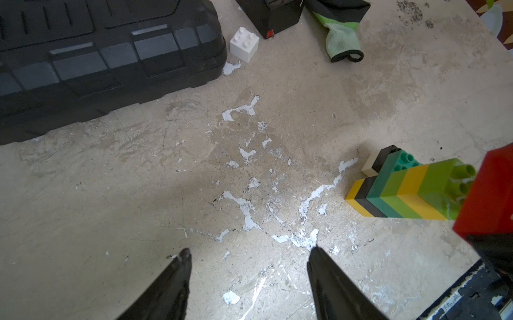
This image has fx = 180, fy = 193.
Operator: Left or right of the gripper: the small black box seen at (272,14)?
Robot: right
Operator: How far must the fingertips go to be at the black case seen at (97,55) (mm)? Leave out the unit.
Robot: 204
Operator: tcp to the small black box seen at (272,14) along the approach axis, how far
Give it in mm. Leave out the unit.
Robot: 244
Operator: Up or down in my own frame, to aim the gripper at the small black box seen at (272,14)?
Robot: up
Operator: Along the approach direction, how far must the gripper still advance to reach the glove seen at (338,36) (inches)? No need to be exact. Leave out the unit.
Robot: 10
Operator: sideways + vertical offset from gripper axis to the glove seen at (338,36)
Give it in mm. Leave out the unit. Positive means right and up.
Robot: +129, +119
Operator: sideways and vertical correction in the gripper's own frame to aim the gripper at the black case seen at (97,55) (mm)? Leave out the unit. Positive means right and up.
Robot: -139, +92
